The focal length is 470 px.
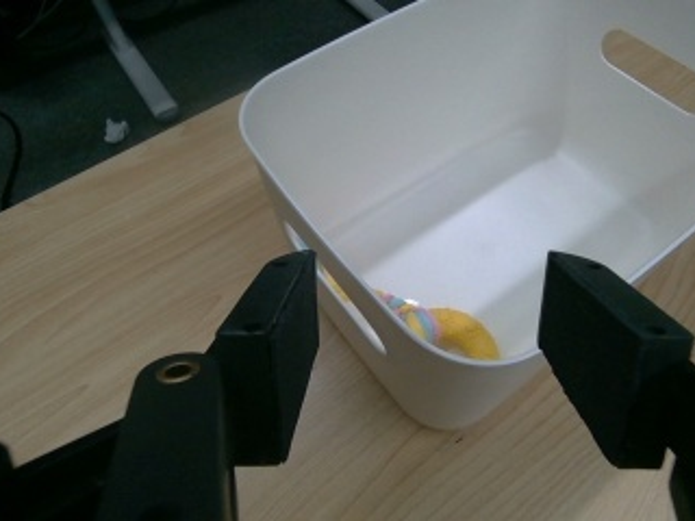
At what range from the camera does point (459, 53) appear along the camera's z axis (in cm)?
30.8

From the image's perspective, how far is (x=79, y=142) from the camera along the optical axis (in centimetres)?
133.8

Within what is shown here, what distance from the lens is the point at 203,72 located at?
1471 millimetres

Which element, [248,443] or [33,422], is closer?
[248,443]

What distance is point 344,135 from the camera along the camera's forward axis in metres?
0.296

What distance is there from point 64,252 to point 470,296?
0.992 feet

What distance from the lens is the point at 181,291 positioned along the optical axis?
34.5cm

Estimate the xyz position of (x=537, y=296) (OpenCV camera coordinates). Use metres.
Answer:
(0.133, 0.025, 0.321)

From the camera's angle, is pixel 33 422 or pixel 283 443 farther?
pixel 33 422

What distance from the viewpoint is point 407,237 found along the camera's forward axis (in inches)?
13.75

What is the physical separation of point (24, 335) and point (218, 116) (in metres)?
0.231

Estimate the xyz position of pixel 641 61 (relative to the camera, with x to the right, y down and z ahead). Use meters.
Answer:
(0.291, -0.197, 0.441)

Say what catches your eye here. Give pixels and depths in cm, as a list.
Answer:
- white rectangular plastic bin (446,131): 35.7 cm

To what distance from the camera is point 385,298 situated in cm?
31.9

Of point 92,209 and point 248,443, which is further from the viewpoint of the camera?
point 92,209

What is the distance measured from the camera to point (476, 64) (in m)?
0.325

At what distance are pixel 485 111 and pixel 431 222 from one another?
10.3 centimetres

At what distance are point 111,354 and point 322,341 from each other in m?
0.139
